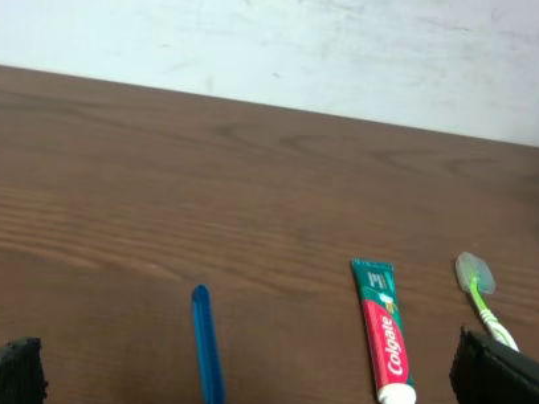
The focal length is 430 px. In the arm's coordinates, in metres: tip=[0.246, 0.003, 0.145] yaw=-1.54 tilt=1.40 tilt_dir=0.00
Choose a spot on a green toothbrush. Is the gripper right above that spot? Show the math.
Green toothbrush: pixel (477, 281)
Where the gripper would land: below the picture
Offset right in the picture ≈ 0.218 m
Offset up in the picture ≈ 0.187 m
Picture right, in the arm's axes = (cos(yaw), sin(yaw)) = (cos(-1.54), sin(-1.54)) = (0.031, -1.000)
Picture up, in the arm's axes = (-sin(yaw), cos(yaw)) = (1.000, 0.031)
Move = offset right × picture right + offset up × picture up = 0.218 × (0.031, -1.000) + 0.187 × (1.000, 0.031) = (0.194, -0.212) m
Target = tip + move = (0.246, 0.003) + (0.194, -0.212) = (0.440, -0.209) m
Length of the move = √(0.194² + (-0.212)²) = 0.287 m
Lined up (within 0.02 m)? 0.287 ≥ 0.02, so no
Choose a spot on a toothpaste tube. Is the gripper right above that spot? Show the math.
Toothpaste tube: pixel (374, 272)
Where the gripper would land: below the picture
Offset right in the picture ≈ 0.131 m
Offset up in the picture ≈ 0.187 m
Picture right, in the arm's axes = (cos(yaw), sin(yaw)) = (cos(-1.54), sin(-1.54)) = (0.031, -1.000)
Picture up, in the arm's axes = (-sin(yaw), cos(yaw)) = (1.000, 0.031)
Move = offset right × picture right + offset up × picture up = 0.131 × (0.031, -1.000) + 0.187 × (1.000, 0.031) = (0.191, -0.125) m
Target = tip + move = (0.246, 0.003) + (0.191, -0.125) = (0.437, -0.122) m
Length of the move = √(0.191² + (-0.125)²) = 0.228 m
Lined up (within 0.02 m)? 0.228 ≥ 0.02, so no
